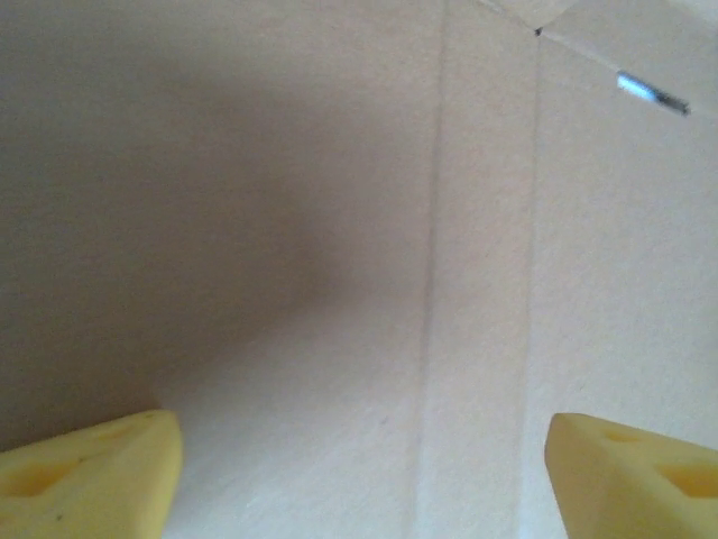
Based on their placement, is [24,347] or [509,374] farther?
[509,374]

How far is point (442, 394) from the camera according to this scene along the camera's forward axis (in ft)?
0.483

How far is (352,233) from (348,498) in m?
0.076

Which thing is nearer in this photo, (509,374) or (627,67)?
(509,374)

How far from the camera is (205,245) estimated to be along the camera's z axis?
10.3 centimetres

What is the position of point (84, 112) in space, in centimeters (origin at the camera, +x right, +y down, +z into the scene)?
(-5.6, -3.2, 9.0)

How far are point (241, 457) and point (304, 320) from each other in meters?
0.037

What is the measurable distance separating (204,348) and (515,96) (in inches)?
5.74

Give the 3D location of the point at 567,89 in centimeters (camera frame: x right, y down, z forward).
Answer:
(9.1, -7.9, 19.1)

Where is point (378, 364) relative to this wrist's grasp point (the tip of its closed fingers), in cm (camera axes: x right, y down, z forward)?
(0.5, -0.7, 3.9)

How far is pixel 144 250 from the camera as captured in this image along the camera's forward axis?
0.095 metres

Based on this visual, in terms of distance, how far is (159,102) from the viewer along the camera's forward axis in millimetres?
98

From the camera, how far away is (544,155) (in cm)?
18.1

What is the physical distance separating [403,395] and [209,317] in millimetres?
66

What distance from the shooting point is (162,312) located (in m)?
0.098

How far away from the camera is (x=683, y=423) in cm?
25.6

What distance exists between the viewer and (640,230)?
0.225 metres

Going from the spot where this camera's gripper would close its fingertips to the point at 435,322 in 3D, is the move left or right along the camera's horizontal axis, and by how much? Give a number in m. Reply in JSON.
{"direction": "right", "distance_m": 0.024}

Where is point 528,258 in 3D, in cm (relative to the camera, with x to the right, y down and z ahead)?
(6.8, -0.5, 17.4)

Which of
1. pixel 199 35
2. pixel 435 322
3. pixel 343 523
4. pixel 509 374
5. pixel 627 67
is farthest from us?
pixel 627 67

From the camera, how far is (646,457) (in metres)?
0.071

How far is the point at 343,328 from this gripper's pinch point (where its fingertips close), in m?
0.037

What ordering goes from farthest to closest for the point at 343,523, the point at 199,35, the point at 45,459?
the point at 343,523 → the point at 199,35 → the point at 45,459

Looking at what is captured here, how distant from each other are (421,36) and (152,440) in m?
0.137

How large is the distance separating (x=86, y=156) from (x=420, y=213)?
92 mm

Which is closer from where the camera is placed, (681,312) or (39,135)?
(39,135)

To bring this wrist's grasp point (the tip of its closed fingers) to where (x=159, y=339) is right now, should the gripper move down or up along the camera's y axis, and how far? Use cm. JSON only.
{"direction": "up", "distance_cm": 1.9}
